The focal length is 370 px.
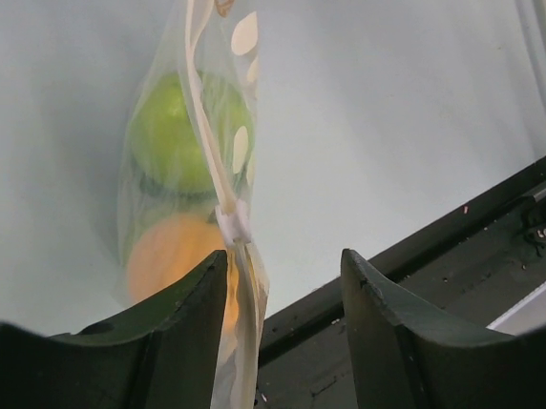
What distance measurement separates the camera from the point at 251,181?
0.38 metres

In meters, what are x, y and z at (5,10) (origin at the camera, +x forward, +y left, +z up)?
(0.321, 0.221, 0.161)

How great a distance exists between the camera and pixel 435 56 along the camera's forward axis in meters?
0.46

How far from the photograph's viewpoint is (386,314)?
0.280 ft

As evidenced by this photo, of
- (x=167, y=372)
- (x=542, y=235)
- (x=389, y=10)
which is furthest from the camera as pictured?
(x=542, y=235)

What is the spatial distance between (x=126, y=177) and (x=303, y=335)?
0.24 meters

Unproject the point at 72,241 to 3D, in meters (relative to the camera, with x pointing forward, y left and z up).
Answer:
(0.331, 0.176, -0.033)

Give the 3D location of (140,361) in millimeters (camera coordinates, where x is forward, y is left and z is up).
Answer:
(64, 23, -27)

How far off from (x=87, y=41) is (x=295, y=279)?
29.9 cm

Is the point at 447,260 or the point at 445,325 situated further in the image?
the point at 447,260

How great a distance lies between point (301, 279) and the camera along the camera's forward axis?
397mm

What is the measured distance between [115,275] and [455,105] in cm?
43.8

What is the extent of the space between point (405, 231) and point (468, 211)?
0.10 m

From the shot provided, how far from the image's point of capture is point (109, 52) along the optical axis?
34.4 centimetres

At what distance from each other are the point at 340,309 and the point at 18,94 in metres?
0.37

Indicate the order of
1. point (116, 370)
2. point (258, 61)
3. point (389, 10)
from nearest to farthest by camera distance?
point (116, 370)
point (258, 61)
point (389, 10)

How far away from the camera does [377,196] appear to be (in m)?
0.43

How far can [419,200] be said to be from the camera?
0.45 m

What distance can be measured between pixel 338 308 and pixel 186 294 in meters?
0.34

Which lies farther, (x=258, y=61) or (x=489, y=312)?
(x=489, y=312)

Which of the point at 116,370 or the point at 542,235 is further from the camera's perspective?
the point at 542,235

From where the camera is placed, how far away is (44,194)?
1.068 ft

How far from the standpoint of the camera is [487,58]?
482mm
